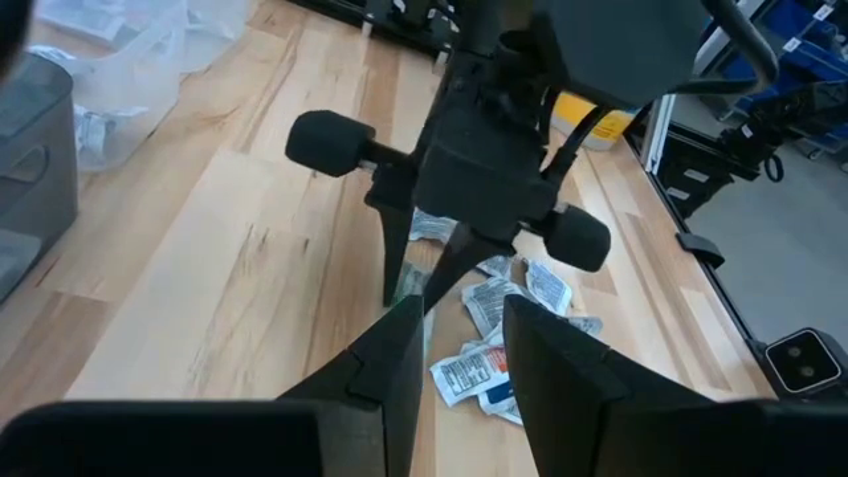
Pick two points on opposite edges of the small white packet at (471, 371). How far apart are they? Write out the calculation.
Physical size ≈ 2.4 cm
Endpoints: (464, 354), (480, 391)
Size in the image = √((480 - 464)² + (391 - 354)²) = 40 px
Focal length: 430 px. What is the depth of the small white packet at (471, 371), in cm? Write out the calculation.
Distance = focal length × physical size / size in the image = 430 × 2.4 / 40 = 25.8 cm
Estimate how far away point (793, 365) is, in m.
0.359
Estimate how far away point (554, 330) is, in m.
0.083
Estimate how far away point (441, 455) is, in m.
0.229
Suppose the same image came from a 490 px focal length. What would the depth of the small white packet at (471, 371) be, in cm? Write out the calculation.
Distance = focal length × physical size / size in the image = 490 × 2.4 / 40 = 29.4 cm
